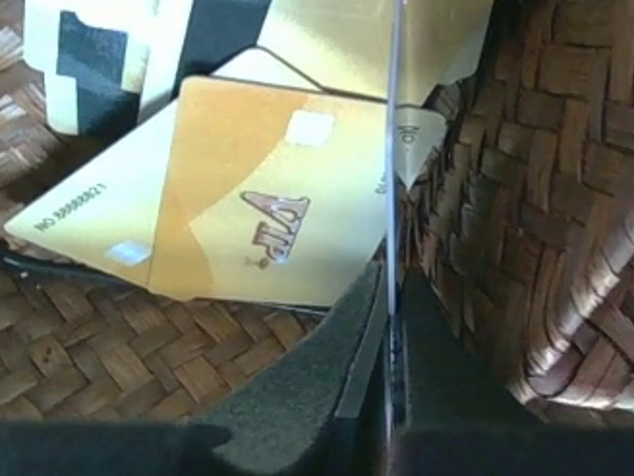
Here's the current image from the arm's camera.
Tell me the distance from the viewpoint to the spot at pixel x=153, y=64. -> 0.158 meters
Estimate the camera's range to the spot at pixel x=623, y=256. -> 0.099 meters
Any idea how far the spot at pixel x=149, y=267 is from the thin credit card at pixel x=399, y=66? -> 0.088 meters
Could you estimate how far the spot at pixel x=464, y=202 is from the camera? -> 0.156 meters
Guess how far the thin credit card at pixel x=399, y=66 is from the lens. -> 0.155 meters
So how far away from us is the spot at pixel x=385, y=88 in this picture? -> 0.159 meters
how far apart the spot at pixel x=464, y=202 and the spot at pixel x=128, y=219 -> 0.081 meters
